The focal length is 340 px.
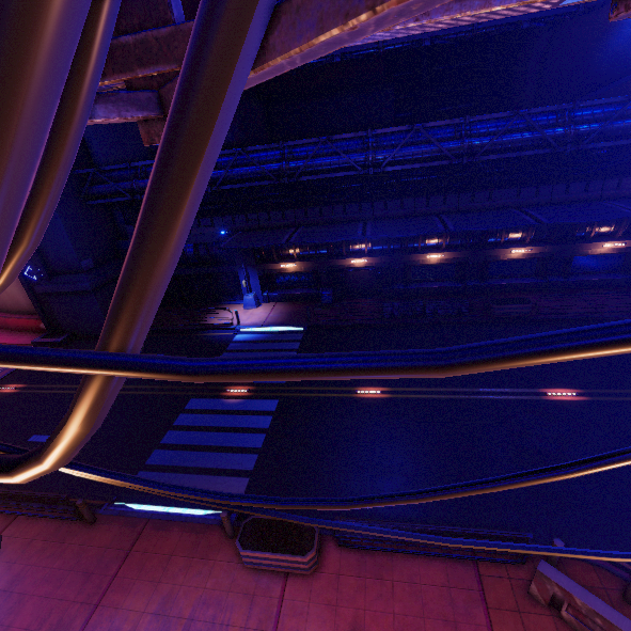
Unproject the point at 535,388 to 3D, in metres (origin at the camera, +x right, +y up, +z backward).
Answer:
(9.59, -3.17, -14.85)

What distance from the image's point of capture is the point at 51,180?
6.05 ft

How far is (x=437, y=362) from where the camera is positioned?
108 cm

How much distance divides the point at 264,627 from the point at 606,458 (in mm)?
9846

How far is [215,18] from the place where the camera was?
1.01 meters

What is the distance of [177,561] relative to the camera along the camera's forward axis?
9.87 metres

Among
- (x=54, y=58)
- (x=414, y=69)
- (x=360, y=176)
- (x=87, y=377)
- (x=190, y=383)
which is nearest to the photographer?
(x=54, y=58)

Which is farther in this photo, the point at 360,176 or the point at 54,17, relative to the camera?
the point at 360,176

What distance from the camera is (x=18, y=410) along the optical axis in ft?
58.4

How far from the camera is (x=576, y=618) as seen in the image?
7.46 metres

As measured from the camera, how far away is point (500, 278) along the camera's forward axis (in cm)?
2323

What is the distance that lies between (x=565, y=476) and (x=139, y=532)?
12881 millimetres

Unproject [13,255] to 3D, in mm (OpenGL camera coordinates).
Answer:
(-1846, 364, -2093)

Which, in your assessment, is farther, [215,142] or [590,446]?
[590,446]

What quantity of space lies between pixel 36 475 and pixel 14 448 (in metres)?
0.50

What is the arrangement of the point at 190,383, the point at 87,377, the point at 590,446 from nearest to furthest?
the point at 87,377 < the point at 590,446 < the point at 190,383

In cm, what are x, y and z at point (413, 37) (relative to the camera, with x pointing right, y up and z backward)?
(547, 1543, -1930)

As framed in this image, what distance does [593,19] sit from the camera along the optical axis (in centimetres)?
2303

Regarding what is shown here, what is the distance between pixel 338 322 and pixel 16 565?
56.9 ft

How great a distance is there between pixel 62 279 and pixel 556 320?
103 feet

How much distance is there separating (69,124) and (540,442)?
49.9 ft

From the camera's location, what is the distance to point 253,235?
21589 mm

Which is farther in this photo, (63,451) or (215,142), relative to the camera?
(63,451)
